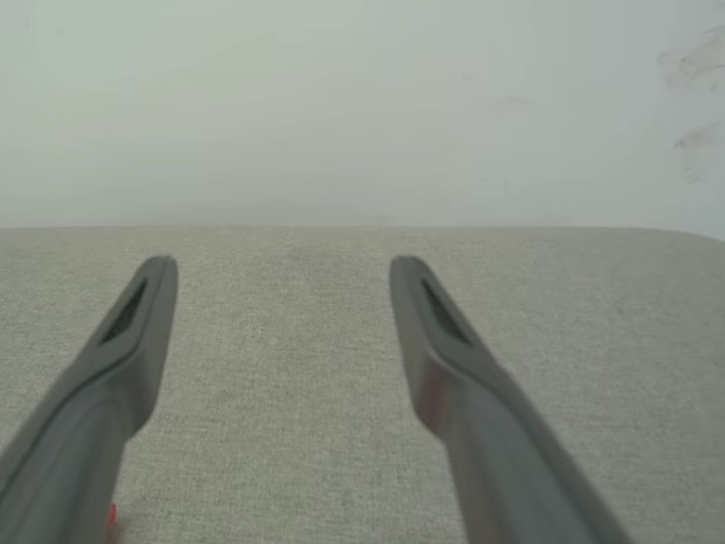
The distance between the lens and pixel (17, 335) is 35.8 centimetres.
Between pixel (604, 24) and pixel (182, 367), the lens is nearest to pixel (182, 367).
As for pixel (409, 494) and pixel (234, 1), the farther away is pixel (234, 1).
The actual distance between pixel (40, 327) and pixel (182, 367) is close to 12.6 centimetres.
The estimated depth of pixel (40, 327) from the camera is 36.5 centimetres.
